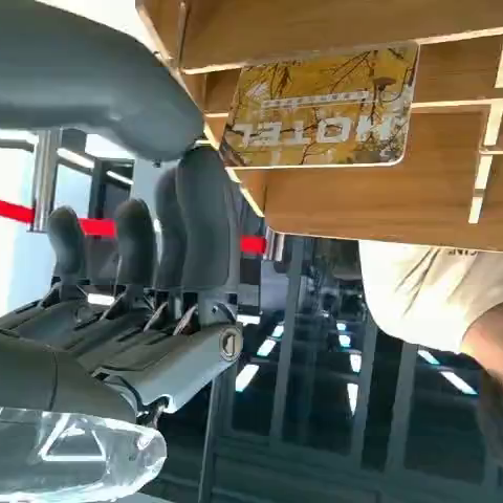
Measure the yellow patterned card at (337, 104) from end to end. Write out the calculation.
Real span ≈ 5.2 cm
Edge pixels: (233, 106), (410, 104)
Span in the image = sqrt((410 - 233)^2 + (106 - 104)^2) = 177 px
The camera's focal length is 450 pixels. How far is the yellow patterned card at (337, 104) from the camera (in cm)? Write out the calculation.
Depth = focal length * real span / span in the image = 450 * 5.2 / 177 = 13.2 cm
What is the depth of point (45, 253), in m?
3.241
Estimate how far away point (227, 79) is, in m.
0.177
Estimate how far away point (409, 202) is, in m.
0.207
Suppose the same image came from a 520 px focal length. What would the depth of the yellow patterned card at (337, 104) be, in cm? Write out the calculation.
Depth = focal length * real span / span in the image = 520 * 5.2 / 177 = 15.3 cm
